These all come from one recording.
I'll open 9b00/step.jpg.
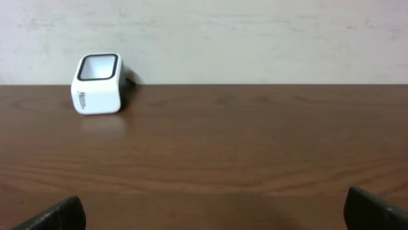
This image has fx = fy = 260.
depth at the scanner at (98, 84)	46.9 centimetres.
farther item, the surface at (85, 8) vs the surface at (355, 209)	The surface at (85, 8).
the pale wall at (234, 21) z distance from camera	53.8 centimetres.
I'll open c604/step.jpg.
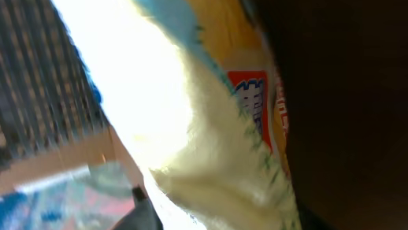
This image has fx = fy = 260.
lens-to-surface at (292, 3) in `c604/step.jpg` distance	12.0 centimetres.
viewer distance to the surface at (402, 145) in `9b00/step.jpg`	39.1 centimetres.
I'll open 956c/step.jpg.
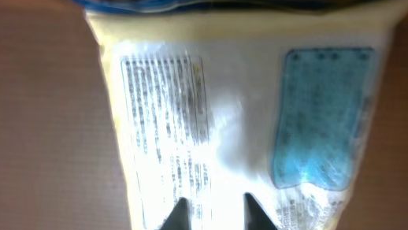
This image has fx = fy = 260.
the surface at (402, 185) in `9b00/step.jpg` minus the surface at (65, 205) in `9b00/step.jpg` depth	23.4 centimetres.
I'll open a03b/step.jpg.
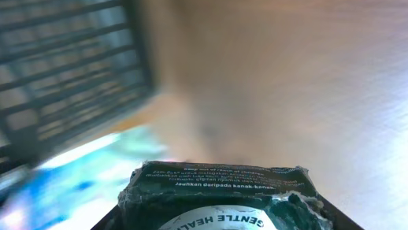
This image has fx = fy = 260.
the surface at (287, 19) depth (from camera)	18.4 centimetres.
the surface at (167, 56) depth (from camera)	42.5 centimetres.
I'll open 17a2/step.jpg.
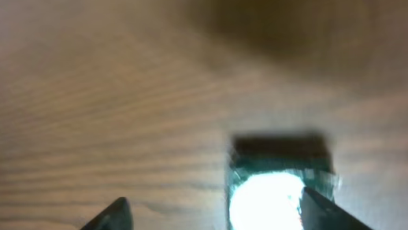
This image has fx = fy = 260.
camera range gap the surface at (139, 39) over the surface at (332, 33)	3.4 centimetres.
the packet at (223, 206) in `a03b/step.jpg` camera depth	7.5 centimetres.
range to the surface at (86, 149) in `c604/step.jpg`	96.9 centimetres.
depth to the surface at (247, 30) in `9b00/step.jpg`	54.5 centimetres.
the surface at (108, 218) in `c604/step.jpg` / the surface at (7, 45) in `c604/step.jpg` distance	82.7 centimetres.
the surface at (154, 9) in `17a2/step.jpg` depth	18.3 centimetres.
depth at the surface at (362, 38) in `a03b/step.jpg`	14.4 centimetres.
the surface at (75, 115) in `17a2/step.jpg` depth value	21.5 centimetres.
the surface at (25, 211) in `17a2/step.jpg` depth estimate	25.0 centimetres.
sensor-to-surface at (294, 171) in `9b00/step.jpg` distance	34.5 centimetres.
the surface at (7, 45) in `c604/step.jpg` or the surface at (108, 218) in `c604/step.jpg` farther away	The surface at (108, 218) in `c604/step.jpg`.
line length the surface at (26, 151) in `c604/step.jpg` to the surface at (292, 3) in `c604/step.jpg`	58.4 centimetres.
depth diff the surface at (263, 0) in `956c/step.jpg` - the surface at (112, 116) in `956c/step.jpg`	-2.1 centimetres.
